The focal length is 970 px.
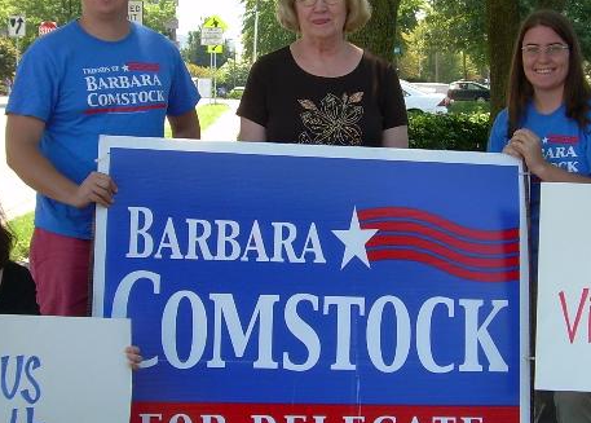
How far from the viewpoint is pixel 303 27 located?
3380mm

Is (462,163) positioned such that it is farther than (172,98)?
No

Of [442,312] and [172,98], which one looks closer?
[442,312]

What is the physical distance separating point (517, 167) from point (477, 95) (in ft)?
128

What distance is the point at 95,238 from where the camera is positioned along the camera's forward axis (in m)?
3.01

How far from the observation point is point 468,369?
119 inches

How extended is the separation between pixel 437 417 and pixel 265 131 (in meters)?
1.14

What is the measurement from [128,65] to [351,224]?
37.9 inches

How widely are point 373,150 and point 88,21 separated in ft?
3.63

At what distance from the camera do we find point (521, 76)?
3.29 m

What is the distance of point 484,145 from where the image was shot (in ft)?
38.1

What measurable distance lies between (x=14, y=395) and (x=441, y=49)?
44.0 meters

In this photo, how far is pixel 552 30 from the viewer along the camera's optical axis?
3.16 meters

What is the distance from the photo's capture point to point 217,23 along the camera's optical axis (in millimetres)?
29667

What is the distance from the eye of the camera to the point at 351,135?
3.30 metres

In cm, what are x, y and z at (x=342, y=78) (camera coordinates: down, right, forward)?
(-46, 16, 334)

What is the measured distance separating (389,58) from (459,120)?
6645 millimetres

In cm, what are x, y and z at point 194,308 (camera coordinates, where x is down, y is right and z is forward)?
(30, -31, 300)

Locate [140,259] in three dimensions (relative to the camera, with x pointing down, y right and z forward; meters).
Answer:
(0.15, -0.48, 3.01)

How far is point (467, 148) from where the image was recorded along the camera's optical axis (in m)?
11.4
